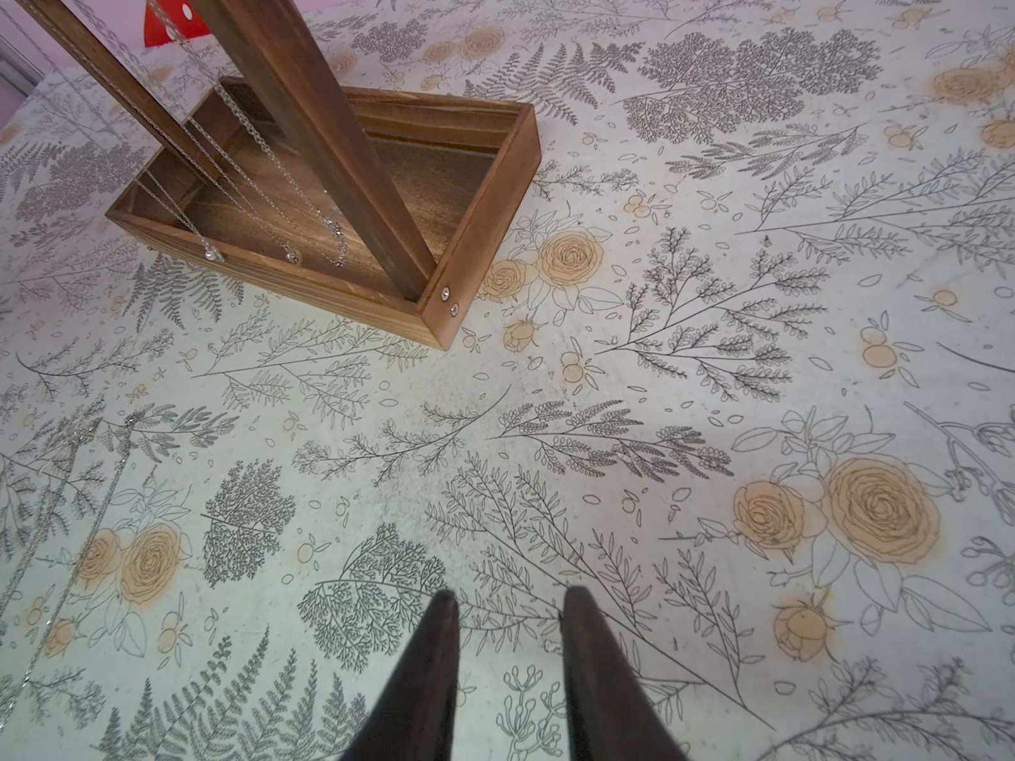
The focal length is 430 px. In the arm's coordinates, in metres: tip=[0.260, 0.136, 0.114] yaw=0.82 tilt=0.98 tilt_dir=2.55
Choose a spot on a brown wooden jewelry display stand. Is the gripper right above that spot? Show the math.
Brown wooden jewelry display stand: at (415, 167)
Where the gripper would land: (563, 620)
Error right in the image ≈ -0.095 m
Error up in the image ≈ 0.279 m
Image right, in the arm's axes = (cos(yaw), sin(yaw)) = (cos(0.82), sin(0.82)) = (0.682, 0.731)
Image up, in the arm's axes = (-sin(yaw), cos(yaw)) = (-0.731, 0.682)
Move = error right × image right + error up × image up = -0.095 × (0.682, 0.731) + 0.279 × (-0.731, 0.682) = (-0.269, 0.121) m
Target = tip + move = (0.260, 0.136) + (-0.269, 0.121) = (-0.009, 0.257) m
Distance to move = √((-0.269)² + 0.121²) = 0.295 m
Lined up (within 0.02 m)? 0.295 ≥ 0.02, so no
